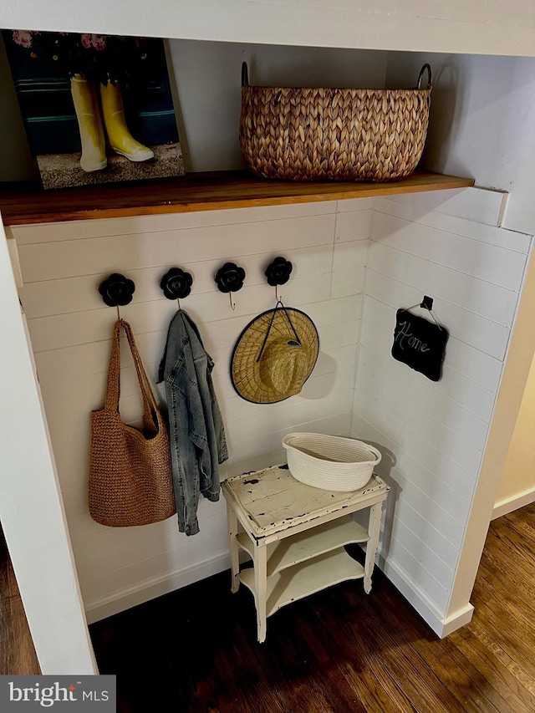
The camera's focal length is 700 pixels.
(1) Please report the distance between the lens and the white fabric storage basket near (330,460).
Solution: 241 cm.
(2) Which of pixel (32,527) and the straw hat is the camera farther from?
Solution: The straw hat.
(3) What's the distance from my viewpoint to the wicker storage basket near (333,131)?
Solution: 177 cm.
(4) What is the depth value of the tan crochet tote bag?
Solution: 213 cm.
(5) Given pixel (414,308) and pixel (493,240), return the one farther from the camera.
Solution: Pixel (414,308).
